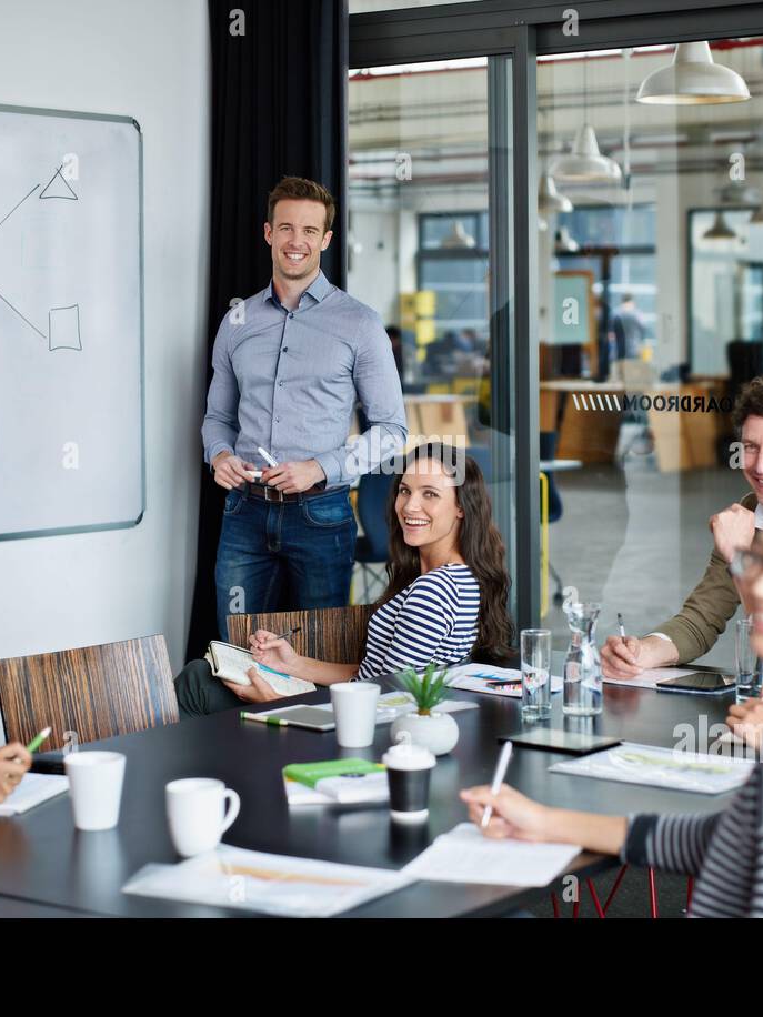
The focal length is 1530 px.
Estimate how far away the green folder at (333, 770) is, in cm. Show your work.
Endpoints: (283, 778), (383, 767)
True size ≈ 15.4 cm
Size in pixels = sqrt((383 - 283)^2 + (778 - 767)^2) = 101 px
Depth = focal length * true size / size in pixels = 1530 * 15.4 / 101 = 233.3 cm
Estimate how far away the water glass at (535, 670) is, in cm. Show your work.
Endpoints: (535, 628), (535, 722)
True size ≈ 17.1 cm
Size in pixels = 722 - 628 = 94 px
Depth = focal length * true size / size in pixels = 1530 * 17.1 / 94 = 278.3 cm
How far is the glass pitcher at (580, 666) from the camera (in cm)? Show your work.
Endpoints: (583, 603), (582, 717)
True size ≈ 20.8 cm
Size in pixels = sqrt((583 - 582)^2 + (717 - 603)^2) = 114 px
Depth = focal length * true size / size in pixels = 1530 * 20.8 / 114 = 279.2 cm
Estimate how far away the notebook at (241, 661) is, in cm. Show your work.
Endpoints: (209, 645), (315, 690)
True size ≈ 24.6 cm
Size in pixels = sqrt((315 - 209)^2 + (690 - 645)^2) = 115 px
Depth = focal length * true size / size in pixels = 1530 * 24.6 / 115 = 327.3 cm
